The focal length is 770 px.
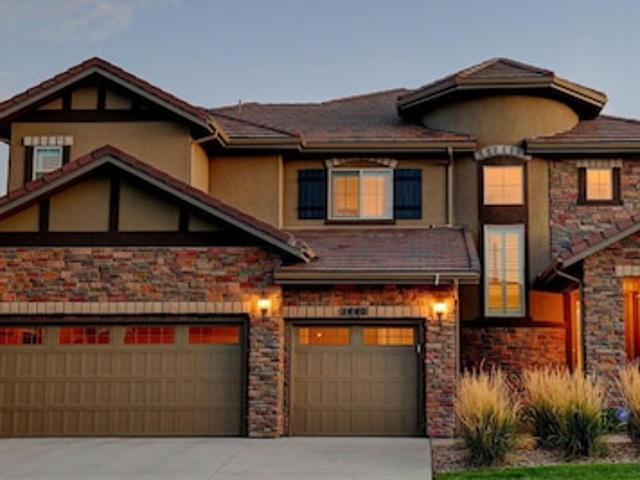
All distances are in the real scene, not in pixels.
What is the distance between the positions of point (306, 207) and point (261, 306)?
4.84 metres

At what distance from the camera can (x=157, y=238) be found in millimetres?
15112

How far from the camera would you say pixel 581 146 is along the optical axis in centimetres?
1841

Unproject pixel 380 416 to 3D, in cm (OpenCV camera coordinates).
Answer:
(114, 332, 1441)

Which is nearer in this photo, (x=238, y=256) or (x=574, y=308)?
(x=238, y=256)

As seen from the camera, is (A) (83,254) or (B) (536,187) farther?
(B) (536,187)

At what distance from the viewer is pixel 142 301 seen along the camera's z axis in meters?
14.9

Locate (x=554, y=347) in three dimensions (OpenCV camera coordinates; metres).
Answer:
(5.66, 2.60, 18.14)

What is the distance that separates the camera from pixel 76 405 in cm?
1494

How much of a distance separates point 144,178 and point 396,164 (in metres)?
6.63

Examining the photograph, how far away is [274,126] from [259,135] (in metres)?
1.78

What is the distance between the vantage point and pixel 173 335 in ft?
49.2

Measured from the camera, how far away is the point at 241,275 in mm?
14817

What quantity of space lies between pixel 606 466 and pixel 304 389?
250 inches

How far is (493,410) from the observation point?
10.8m

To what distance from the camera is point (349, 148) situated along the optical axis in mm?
18817

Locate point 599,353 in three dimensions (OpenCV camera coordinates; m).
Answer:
(5.65, 2.29, 15.10)

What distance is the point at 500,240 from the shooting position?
18.7 m

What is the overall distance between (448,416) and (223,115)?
1057cm

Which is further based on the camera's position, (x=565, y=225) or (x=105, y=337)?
(x=565, y=225)

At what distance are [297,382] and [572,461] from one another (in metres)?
5.87
